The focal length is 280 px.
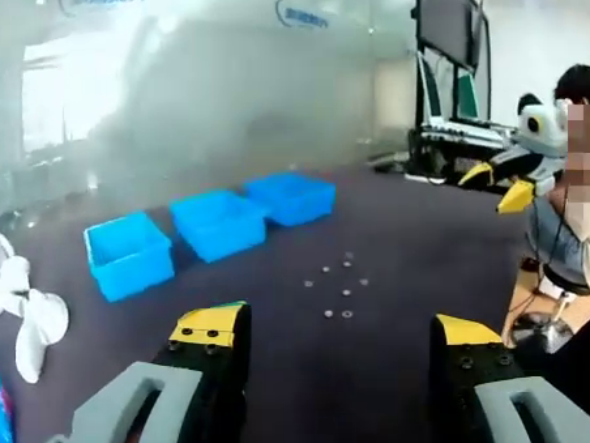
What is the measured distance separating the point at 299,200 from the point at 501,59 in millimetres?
3792

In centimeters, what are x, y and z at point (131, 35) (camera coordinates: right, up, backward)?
(-40.4, 39.7, -44.9)

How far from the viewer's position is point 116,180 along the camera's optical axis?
21.80 inches

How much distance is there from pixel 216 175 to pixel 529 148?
70.9cm

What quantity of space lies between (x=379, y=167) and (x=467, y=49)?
0.718 m

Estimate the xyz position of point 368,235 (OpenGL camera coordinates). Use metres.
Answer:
(0.118, -0.024, -0.437)

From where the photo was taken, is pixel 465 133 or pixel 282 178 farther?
pixel 465 133

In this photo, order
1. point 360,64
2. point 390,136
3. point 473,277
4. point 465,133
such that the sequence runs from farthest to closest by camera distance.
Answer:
point 390,136 → point 360,64 → point 465,133 → point 473,277

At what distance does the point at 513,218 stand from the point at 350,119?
0.759 meters

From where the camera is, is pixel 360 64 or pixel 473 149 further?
pixel 360 64

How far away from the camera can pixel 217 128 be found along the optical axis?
69.1cm

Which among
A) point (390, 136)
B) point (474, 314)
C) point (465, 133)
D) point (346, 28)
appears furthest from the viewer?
point (390, 136)

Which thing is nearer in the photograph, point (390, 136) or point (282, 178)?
point (282, 178)

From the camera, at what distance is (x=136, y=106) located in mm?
529

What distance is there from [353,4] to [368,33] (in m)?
0.155

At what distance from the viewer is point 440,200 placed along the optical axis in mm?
554

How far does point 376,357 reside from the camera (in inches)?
8.51

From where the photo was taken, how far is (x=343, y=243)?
41.8 centimetres

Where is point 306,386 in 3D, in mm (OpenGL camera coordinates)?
(3, -134, -197)

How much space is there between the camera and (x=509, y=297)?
244mm

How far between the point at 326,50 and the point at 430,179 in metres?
0.584

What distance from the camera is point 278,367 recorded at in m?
0.217

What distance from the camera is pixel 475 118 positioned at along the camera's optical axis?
3.686ft
